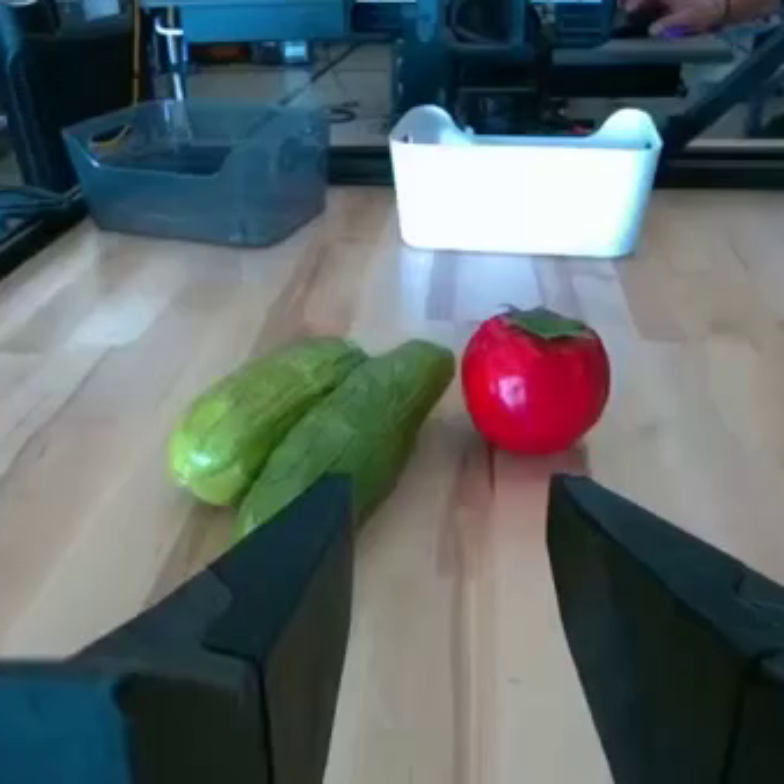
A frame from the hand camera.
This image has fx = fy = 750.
(1) If the camera image were accidentally flipped horizontally once, which side of the gripper would the green cucumber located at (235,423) be on, left or right?
Solution: Right.
(2) Were this image turned on its side clockwise, would the red tomato located at (534,365) be shown below or above the green cucumber?
Solution: Below.
(3) Would you be wrong to say the red tomato located at (534,365) is in neither the centre nor the left of the picture?
Solution: No.
